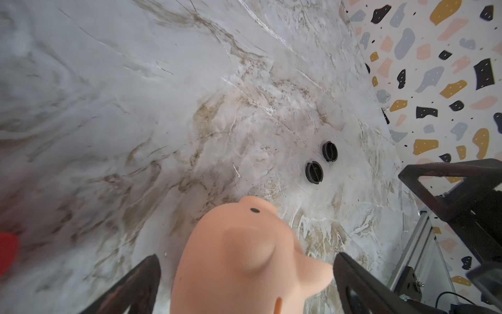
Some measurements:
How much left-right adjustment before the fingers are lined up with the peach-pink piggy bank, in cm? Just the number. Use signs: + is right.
-0.1
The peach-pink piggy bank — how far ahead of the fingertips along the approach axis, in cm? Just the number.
0.5
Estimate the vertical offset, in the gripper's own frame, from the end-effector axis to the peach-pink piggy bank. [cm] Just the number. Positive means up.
-1.4
